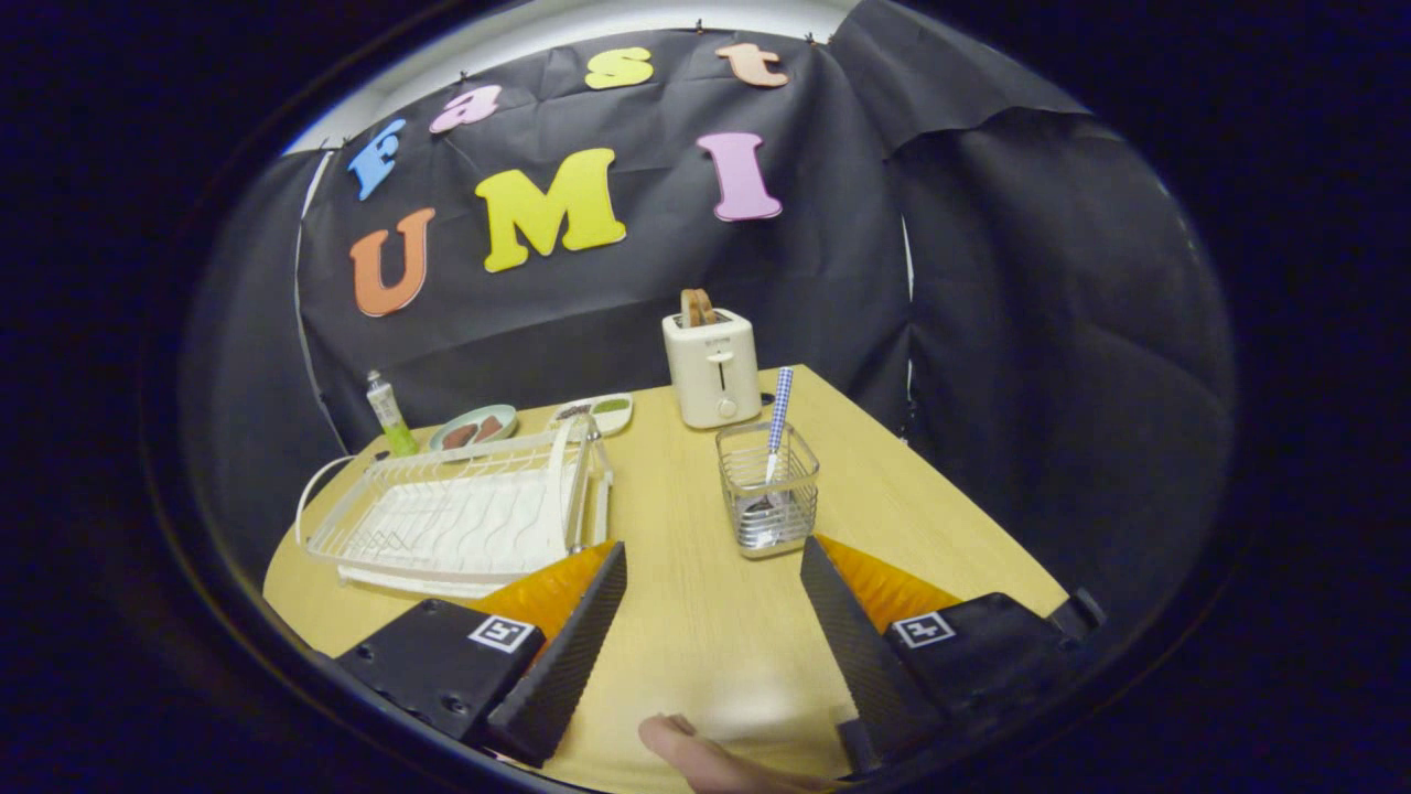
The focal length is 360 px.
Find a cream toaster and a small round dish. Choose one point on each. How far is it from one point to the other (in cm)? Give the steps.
Cream toaster: at (712, 365), depth ≈ 49.0 cm
Small round dish: at (497, 420), depth ≈ 63.0 cm
Offset in the image plane ≈ 45.3 cm
Depth offset = 63.0 - 49.0 = 14.0 cm
Distance = √(offset in the image plane² + depth offset²) = √(45.3² + 14.0²) = 47.4 cm
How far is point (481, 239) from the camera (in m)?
0.615
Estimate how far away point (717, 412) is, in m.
0.520
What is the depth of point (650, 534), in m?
0.329
